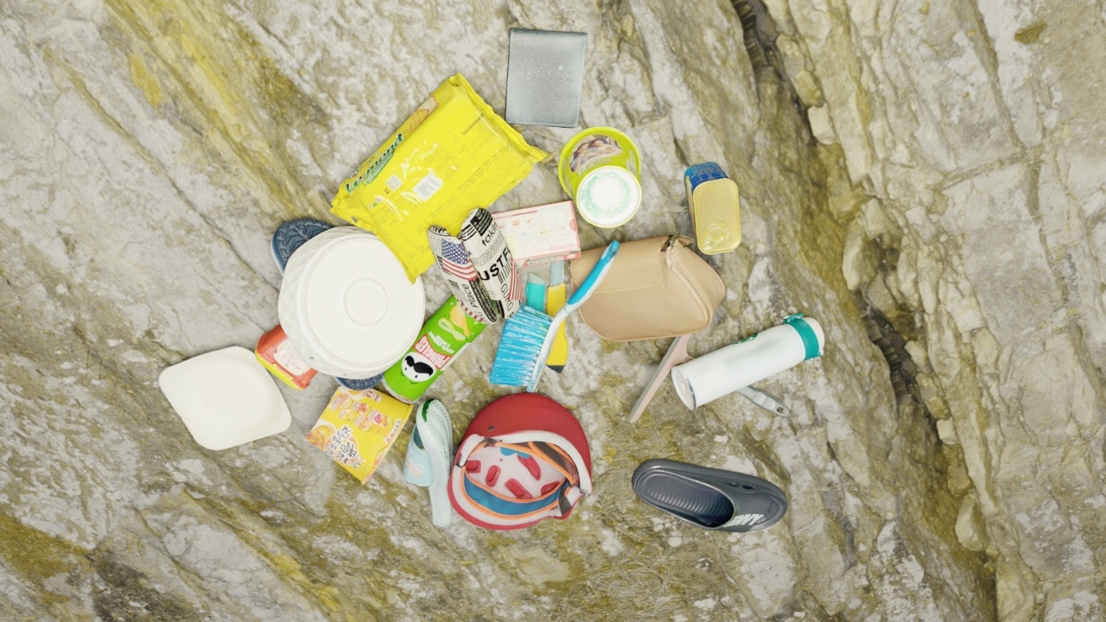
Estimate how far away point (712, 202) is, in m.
1.024
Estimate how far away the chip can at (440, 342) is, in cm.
113.8
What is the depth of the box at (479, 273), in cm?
101.9
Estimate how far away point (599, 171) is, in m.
0.955
